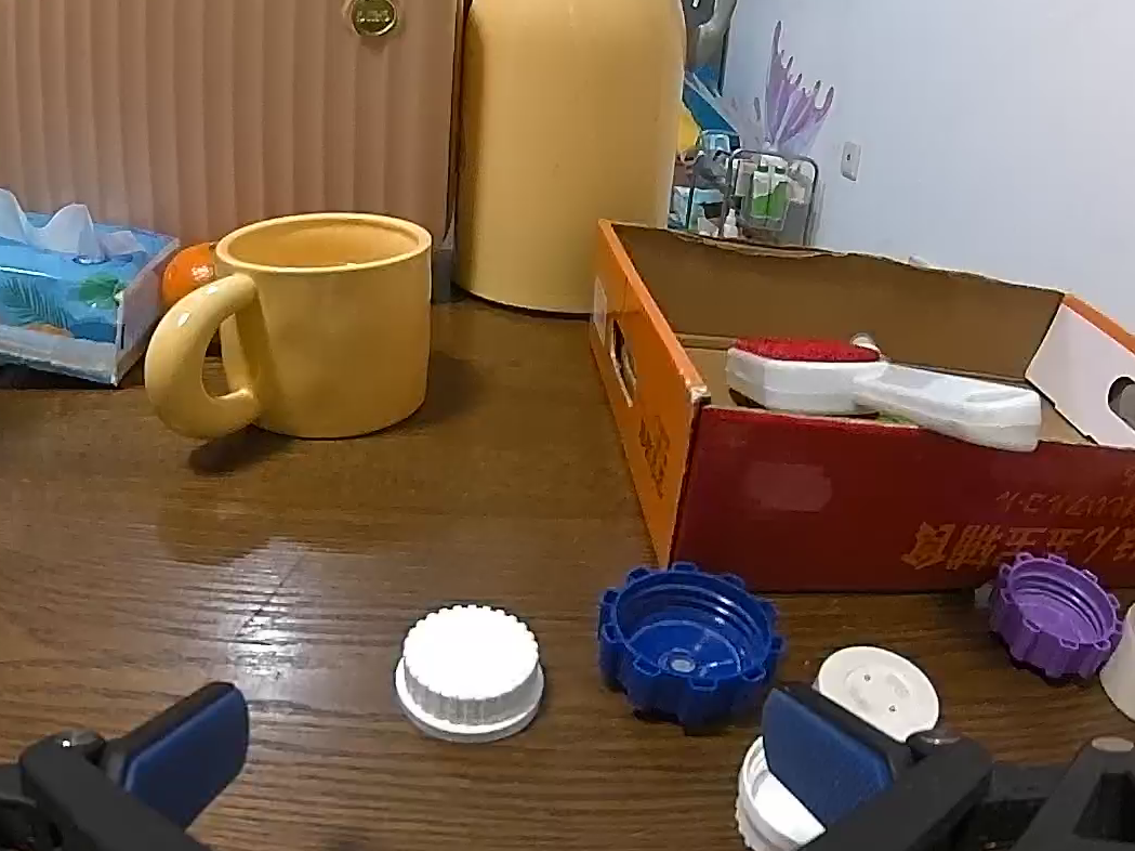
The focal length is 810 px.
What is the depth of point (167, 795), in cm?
10.5
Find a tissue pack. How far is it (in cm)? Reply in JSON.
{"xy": [57, 293], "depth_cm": 34.4}
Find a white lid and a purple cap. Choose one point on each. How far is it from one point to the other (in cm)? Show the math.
White lid: at (466, 675), depth ≈ 21.2 cm
Purple cap: at (1055, 616), depth ≈ 24.3 cm
Offset across the image ≈ 21.0 cm
Depth offset = 24.3 - 21.2 = 3.1 cm
Total distance = √(offset across the image² + depth offset²) = √(21.0² + 3.1²) = 21.2 cm
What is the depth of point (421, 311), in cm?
35.0
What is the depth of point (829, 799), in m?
0.11
